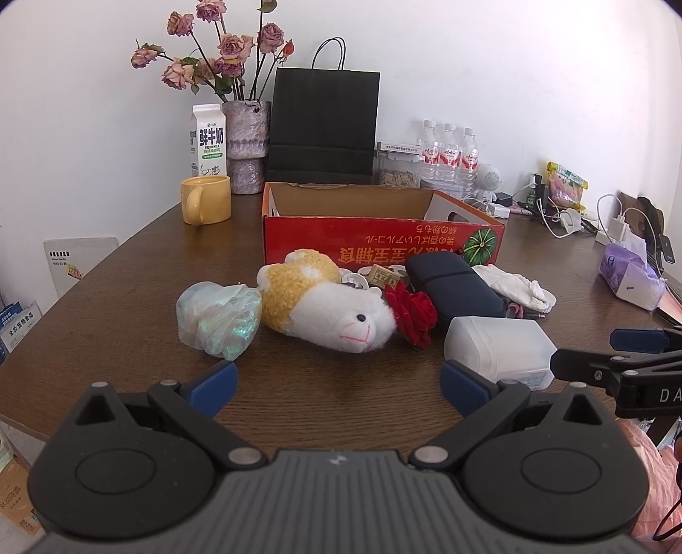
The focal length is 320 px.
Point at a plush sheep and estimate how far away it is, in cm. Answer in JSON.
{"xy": [306, 302], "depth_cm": 24.3}
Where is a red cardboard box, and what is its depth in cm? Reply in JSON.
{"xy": [361, 226], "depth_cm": 36.1}
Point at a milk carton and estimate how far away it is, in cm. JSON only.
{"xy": [207, 124], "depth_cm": 61.2}
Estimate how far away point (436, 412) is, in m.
0.207
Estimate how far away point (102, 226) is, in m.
0.859
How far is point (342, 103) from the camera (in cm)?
67.0
